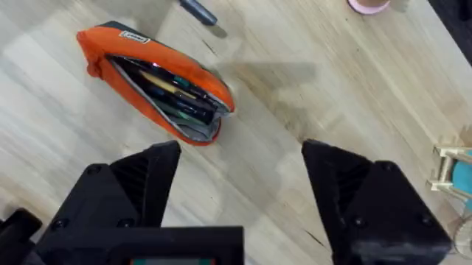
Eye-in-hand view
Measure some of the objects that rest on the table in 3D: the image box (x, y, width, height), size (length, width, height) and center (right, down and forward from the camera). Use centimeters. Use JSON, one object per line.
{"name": "orange pencil case", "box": [77, 21, 158, 125], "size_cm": [21.6, 9.5, 9.6], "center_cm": [-10.7, -7.4, 38.3]}

